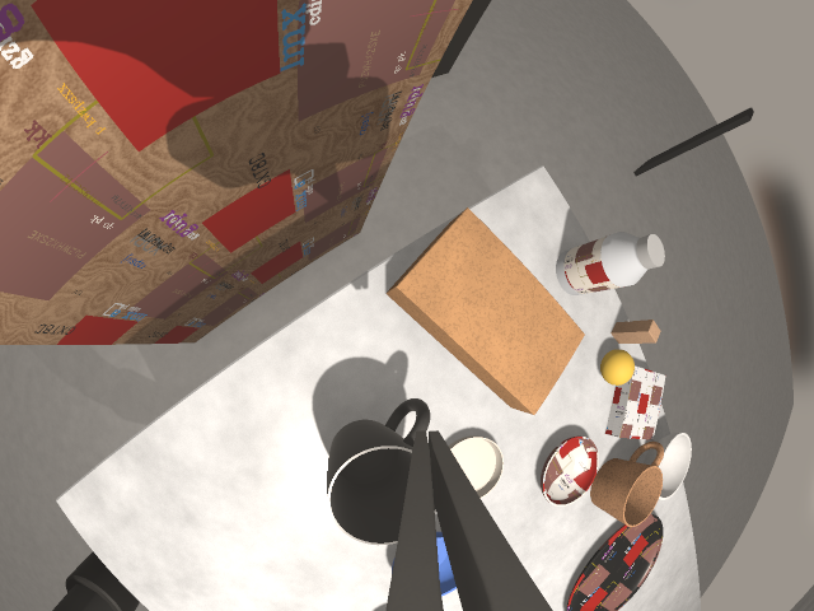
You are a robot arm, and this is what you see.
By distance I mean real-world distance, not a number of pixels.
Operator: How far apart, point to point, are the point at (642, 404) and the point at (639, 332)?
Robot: 3.9 inches
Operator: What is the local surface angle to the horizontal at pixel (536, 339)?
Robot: 0 degrees
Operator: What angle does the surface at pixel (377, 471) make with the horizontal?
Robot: 0 degrees
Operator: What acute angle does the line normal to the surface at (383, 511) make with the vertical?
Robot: 87 degrees
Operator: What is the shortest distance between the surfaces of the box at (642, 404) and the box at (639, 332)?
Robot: 1.0 inches
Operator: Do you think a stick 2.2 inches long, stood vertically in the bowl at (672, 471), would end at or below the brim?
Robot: no
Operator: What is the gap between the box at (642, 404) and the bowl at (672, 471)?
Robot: 0.7 inches
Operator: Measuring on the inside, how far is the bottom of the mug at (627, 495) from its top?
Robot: 2.4 inches
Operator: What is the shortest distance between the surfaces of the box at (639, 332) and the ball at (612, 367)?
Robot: 0.6 inches
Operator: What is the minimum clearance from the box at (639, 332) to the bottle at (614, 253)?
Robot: 2.6 inches
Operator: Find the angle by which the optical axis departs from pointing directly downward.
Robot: 16 degrees
